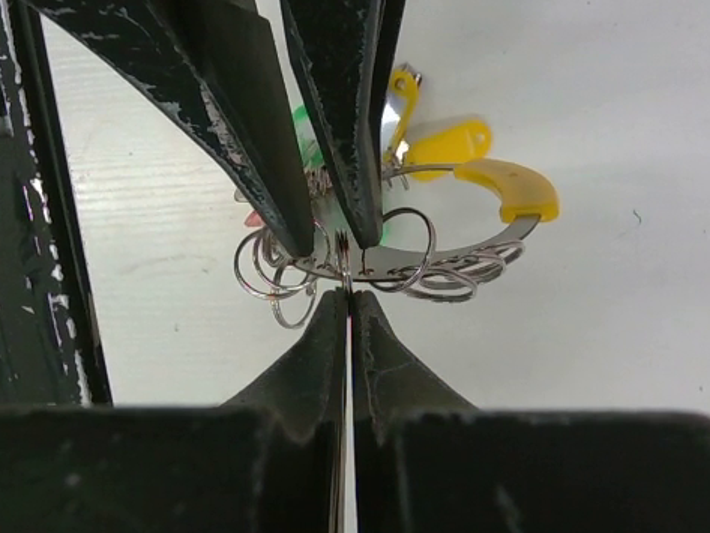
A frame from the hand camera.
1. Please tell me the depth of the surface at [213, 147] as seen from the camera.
0.113 meters
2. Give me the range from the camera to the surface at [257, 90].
0.122 meters
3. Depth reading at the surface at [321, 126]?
0.110 meters
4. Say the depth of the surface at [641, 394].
0.365 meters
